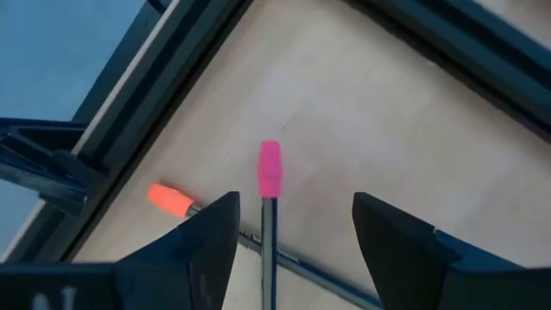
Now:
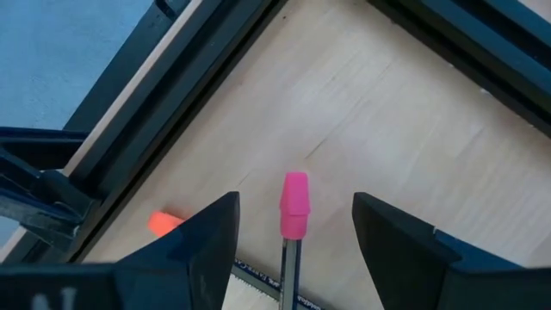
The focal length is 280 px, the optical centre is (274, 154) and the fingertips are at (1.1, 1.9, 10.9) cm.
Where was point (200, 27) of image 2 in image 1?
[180, 22]
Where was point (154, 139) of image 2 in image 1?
[147, 120]
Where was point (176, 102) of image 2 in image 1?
[163, 87]
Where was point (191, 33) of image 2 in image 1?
[173, 27]
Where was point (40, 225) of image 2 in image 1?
[56, 193]
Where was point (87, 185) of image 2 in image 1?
[93, 161]
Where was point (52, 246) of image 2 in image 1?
[67, 213]
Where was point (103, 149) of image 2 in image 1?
[103, 132]
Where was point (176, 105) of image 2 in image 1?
[163, 90]
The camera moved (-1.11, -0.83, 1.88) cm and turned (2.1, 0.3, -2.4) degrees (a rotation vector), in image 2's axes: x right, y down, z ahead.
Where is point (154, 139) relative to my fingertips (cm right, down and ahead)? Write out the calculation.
Match in image 1: (147, 120)
Lens distortion: small
Without the rotation = (147, 120) rotated by (-2.1, -0.3, 2.4) degrees = (147, 125)
Shift in y = 125 - 139 = -14 px
Pixels from centre = 125 - 154 = -29 px
Depth = (focal length × move down - pixels from centre × move ahead) / shift = (280 × (-0.83) - (-29) × 1.88) / (-14) = (-232.4 - (-54.52)) / (-14) = -177.88 / (-14) = 12.7 cm
Right of the camera = (x - centre x) × depth / focal length = (154 - 274) × 12.7 / 280 = -5.4 cm
Down from the camera = (y - centre y) × depth / focal length = (139 - 154) × 12.7 / 280 = -0.7 cm
From the fingertips = (right, down, depth) - fingertips = (-5.4, -0.7, 12.7) - (1.1, 1.9, 10.9) = (-6.5, -2.6, 1.8) cm
Between the fingers? no
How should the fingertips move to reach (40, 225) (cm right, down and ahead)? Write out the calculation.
Match in image 1: (56, 193)
Lens distortion: small
Without the rotation = (56, 193) rotated by (-2.1, -0.3, 2.4) degrees = (51, 194)
Shift in y = 194 - 225 = -31 px
Pixels from centre = 194 - 154 = 40 px
Depth = (focal length × move down - pixels from centre × move ahead) / shift = (280 × (-0.83) - 40 × 1.88) / (-31) = (-232.4 - 75.2) / (-31) = -307.6 / (-31) = 9.9 cm
Right of the camera = (x - centre x) × depth / focal length = (40 - 274) × 9.9 / 280 = -8.3 cm
Down from the camera = (y - centre y) × depth / focal length = (225 - 154) × 9.9 / 280 = 2.5 cm
From the fingertips = (right, down, depth) - fingertips = (-8.3, 2.5, 9.9) - (1.1, 1.9, 10.9) = (-9.4, 0.6, -1.0) cm
Between the fingers? no
